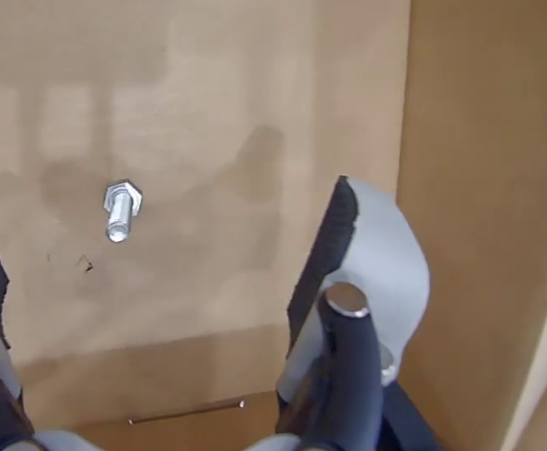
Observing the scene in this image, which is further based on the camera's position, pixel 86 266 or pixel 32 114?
pixel 86 266

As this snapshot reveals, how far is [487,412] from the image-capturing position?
169mm

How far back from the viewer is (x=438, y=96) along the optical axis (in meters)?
0.157

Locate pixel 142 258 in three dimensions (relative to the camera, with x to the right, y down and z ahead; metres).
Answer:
(-0.057, 0.015, 0.162)

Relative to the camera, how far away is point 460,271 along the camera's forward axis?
167 millimetres

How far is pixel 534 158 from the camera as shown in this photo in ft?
0.437

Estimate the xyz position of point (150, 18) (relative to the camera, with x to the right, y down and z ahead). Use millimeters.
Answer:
(-43, -72, 129)

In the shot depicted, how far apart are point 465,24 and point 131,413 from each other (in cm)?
21.3

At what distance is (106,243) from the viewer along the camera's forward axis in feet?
0.506

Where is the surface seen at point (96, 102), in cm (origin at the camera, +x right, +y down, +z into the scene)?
(-6.5, -4.5, 13.3)

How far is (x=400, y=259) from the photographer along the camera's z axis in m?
0.100

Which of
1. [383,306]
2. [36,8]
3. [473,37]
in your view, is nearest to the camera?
[383,306]

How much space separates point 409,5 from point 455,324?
123mm

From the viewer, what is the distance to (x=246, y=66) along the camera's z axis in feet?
0.481

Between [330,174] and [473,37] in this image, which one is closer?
[473,37]

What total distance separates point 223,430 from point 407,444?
0.125 meters

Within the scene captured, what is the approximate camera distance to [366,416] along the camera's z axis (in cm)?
7.3

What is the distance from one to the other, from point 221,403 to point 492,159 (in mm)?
159

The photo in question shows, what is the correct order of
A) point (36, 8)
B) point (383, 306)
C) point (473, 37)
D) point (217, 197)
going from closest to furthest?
point (383, 306) < point (36, 8) < point (473, 37) < point (217, 197)

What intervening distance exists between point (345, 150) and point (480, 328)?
8.2 cm

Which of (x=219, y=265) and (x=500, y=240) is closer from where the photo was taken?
(x=500, y=240)

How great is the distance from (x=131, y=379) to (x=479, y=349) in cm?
14.6

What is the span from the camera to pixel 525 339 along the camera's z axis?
149 millimetres
